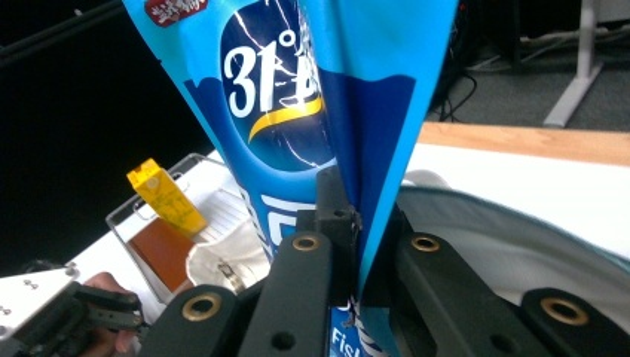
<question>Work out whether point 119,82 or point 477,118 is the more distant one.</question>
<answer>Point 477,118.</answer>
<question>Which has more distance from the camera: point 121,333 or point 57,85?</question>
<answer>Point 57,85.</answer>
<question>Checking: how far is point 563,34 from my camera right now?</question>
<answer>Roughly 1593 mm.</answer>
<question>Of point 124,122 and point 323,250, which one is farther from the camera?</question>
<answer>Point 124,122.</answer>
